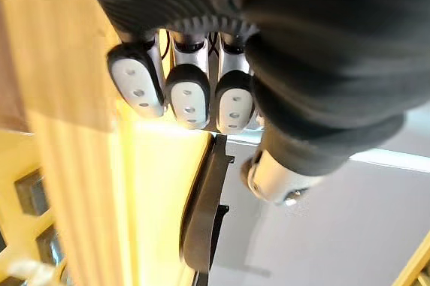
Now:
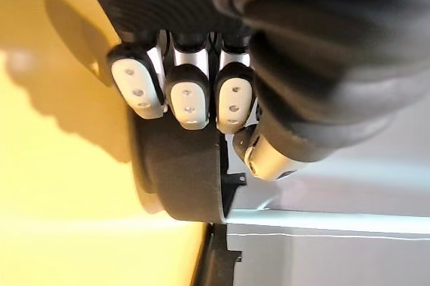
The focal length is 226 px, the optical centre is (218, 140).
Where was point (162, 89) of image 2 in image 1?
on the gripper
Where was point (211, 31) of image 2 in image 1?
on the gripper
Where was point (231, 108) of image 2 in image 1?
moved
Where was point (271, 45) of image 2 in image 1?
on the gripper
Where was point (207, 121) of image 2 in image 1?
on the gripper
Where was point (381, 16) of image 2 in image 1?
on the gripper
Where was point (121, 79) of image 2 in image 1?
on the gripper
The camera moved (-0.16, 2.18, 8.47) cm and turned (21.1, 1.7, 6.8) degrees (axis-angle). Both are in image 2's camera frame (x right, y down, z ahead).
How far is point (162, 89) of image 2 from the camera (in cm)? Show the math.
In image 1: it moves with the camera, so can't triangulate
Depth by eye ~ 12.0 cm
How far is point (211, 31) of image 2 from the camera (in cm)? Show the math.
In image 1: it moves with the camera, so can't triangulate
Depth by eye ~ 8.7 cm
